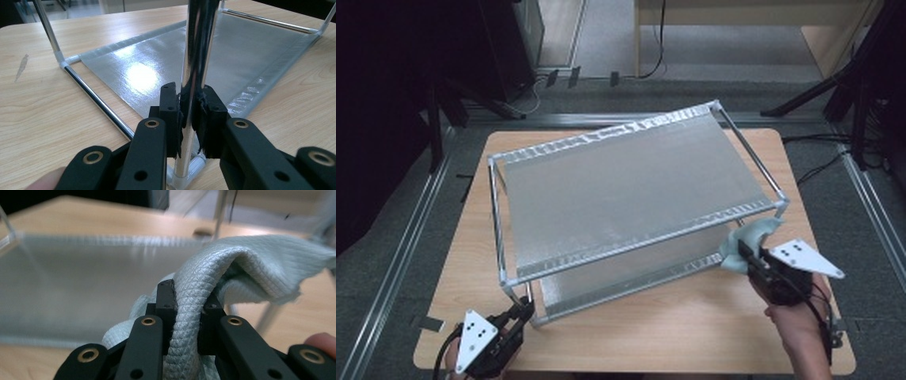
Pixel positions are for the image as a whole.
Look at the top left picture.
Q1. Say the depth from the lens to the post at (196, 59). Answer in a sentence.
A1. From the lens, the post at (196, 59) is about 7.6 centimeters away.

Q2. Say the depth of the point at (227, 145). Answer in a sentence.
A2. From the lens, the point at (227, 145) is about 7.5 centimeters away.

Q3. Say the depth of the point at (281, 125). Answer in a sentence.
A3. From the lens, the point at (281, 125) is about 19.3 centimeters away.

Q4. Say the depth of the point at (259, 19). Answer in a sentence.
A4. From the lens, the point at (259, 19) is about 45.8 centimeters away.

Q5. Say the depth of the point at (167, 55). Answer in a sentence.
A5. From the lens, the point at (167, 55) is about 31.4 centimeters away.

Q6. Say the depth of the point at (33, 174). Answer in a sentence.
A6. From the lens, the point at (33, 174) is about 14.8 centimeters away.

